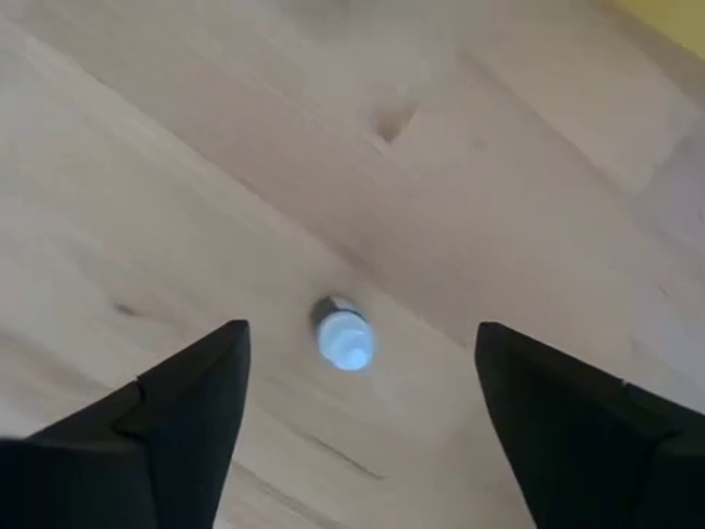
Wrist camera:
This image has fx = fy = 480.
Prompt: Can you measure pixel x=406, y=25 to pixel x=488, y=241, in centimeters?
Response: I'd say 9.0cm.

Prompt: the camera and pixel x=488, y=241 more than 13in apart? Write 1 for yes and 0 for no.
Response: 0

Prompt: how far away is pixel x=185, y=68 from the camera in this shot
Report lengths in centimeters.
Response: Roughly 16.8cm.

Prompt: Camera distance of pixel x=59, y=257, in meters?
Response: Maybe 0.170m.

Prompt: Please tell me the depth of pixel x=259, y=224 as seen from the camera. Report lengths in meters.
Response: Depth: 0.181m.

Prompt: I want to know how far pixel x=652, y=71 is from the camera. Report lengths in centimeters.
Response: 20.2cm or so.

